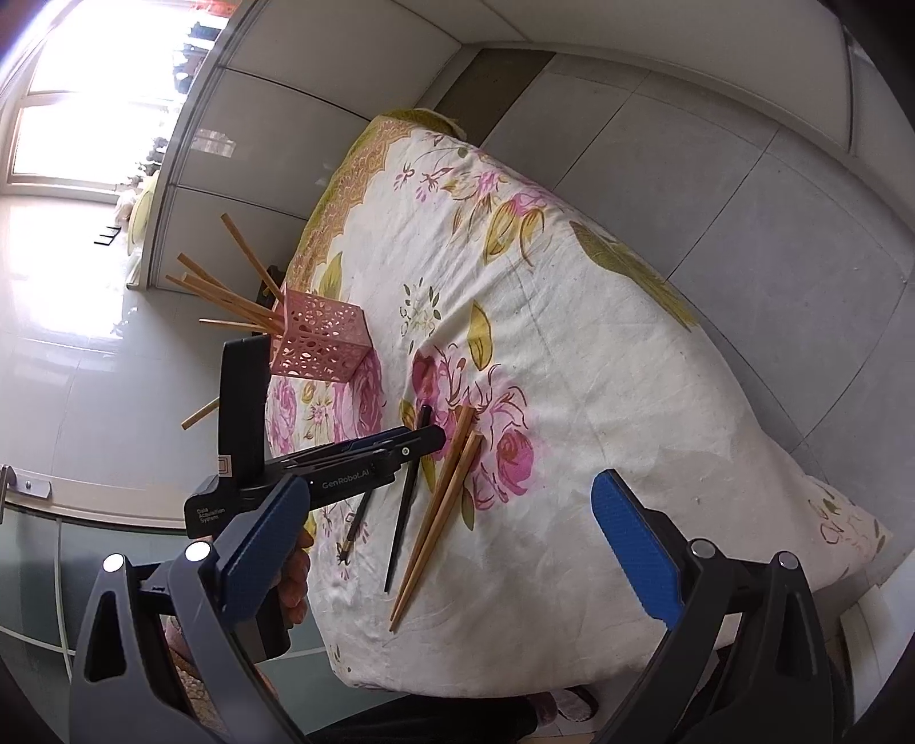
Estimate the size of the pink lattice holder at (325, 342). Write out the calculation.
Real span ~ 9.1 cm
Edge pixels: (315, 379), (332, 300)
Apparent span = sqrt((332 - 315)**2 + (379 - 300)**2) = 81 px
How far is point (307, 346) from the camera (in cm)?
34.1
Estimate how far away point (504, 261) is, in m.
0.243
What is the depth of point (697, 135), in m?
0.366
